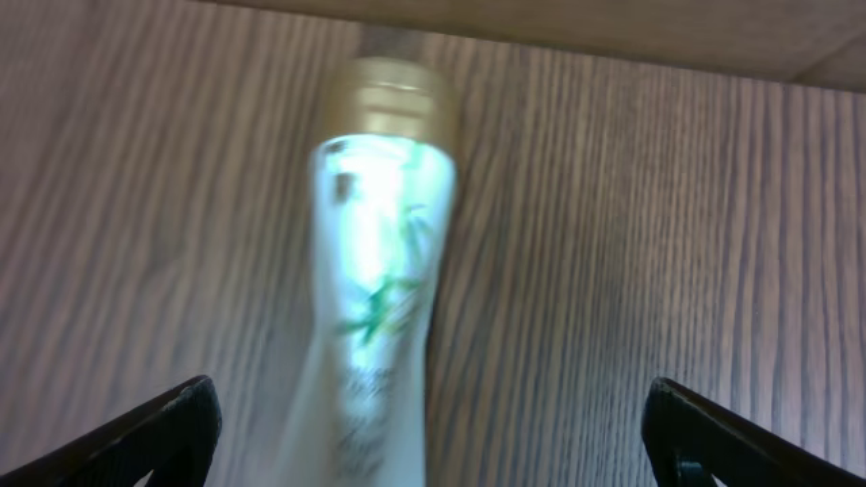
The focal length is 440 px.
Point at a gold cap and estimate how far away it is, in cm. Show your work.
Location: (390, 106)
Edge pixels: (325, 97), (456, 110)
Apparent size = sqrt((456 - 325)^2 + (110 - 97)^2) = 132 px
Actual size ≈ 4.3 cm
Depth = focal length * actual size / apparent size = 440 * 4.3 / 132 = 14.3 cm
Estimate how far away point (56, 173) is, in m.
0.178
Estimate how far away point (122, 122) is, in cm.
18.3
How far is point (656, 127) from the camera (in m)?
0.184
